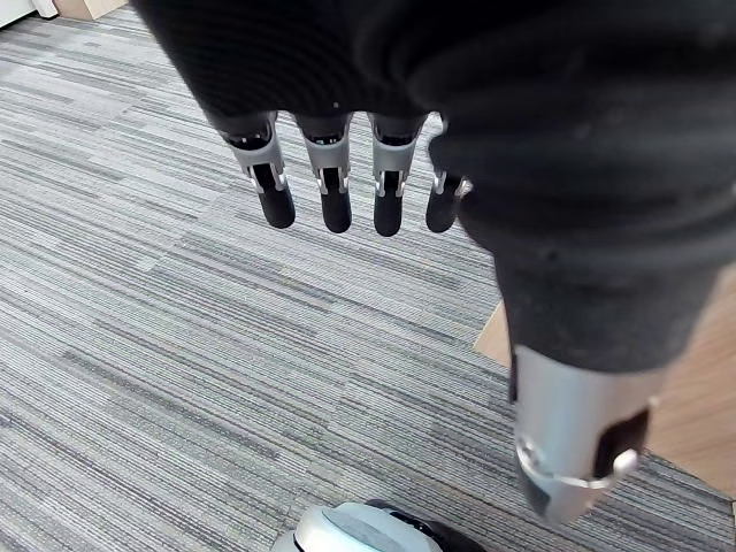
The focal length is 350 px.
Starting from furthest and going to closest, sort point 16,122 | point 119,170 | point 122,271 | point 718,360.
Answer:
point 16,122 > point 119,170 > point 122,271 > point 718,360

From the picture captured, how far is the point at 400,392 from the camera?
585 mm

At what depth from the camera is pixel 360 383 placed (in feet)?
1.945

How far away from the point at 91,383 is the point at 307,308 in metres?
0.373

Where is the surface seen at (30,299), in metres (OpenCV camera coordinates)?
(-0.669, 0.024, 0.667)

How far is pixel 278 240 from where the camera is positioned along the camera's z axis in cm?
76.2

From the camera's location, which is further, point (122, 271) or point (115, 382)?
point (122, 271)

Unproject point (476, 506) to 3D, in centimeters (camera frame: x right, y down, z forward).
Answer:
(14.0, 31.3, 49.9)

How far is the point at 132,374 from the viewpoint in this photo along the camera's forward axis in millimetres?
592

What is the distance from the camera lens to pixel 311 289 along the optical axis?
2.282ft

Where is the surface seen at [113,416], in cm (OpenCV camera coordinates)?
(-42.0, 20.6, 55.3)

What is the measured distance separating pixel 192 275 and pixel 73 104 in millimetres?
801

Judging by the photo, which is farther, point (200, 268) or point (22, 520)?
point (200, 268)

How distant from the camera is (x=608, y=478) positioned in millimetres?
51

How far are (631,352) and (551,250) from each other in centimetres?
1.8

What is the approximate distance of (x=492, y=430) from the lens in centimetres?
55.6

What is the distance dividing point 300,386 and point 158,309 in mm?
322

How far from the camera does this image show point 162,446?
53.2 centimetres

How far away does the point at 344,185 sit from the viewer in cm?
16.3

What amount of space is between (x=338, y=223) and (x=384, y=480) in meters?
0.456

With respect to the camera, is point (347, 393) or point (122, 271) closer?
point (347, 393)

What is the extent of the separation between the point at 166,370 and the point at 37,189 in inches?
25.30

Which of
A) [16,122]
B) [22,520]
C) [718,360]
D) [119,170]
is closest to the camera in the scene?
[718,360]
